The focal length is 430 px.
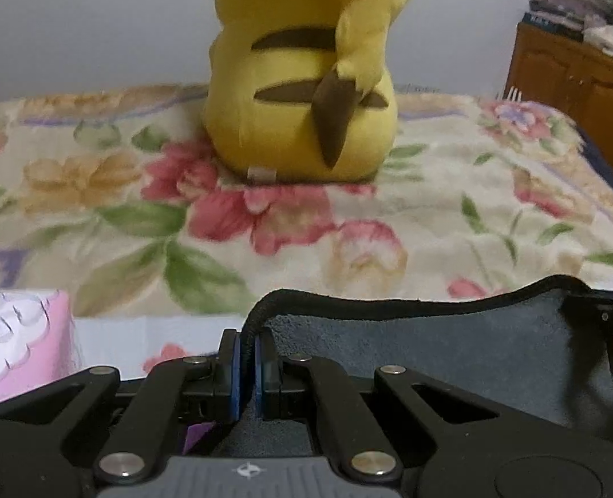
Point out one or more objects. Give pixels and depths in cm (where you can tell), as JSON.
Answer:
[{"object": "wooden cabinet", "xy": [602, 102], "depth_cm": 119.0}, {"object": "flowered blanket", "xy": [75, 188], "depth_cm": 41.5}, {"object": "black hem", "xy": [447, 309]}, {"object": "yellow Pikachu plush", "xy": [304, 45], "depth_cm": 41.0}]

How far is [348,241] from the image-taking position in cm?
41.0

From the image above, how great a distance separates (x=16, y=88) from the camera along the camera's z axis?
113.2cm

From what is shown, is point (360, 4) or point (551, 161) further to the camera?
point (551, 161)

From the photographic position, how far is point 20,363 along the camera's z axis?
150 millimetres

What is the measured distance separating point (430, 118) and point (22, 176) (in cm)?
65.3

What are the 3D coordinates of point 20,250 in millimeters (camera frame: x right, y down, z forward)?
(-255, 3, 321)

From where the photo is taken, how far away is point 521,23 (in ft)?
4.911

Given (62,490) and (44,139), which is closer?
(62,490)

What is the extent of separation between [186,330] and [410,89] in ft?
5.191

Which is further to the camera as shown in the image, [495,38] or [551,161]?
[495,38]

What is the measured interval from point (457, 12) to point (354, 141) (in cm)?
139.7

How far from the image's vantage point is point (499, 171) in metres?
0.614

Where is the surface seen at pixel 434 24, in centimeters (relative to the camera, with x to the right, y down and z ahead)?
(52.2, -86.1, 144.7)

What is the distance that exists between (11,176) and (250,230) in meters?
0.300

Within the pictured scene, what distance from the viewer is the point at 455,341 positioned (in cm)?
24.5

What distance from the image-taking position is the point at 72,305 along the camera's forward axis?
0.289m

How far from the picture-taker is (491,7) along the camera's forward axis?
56.70 inches
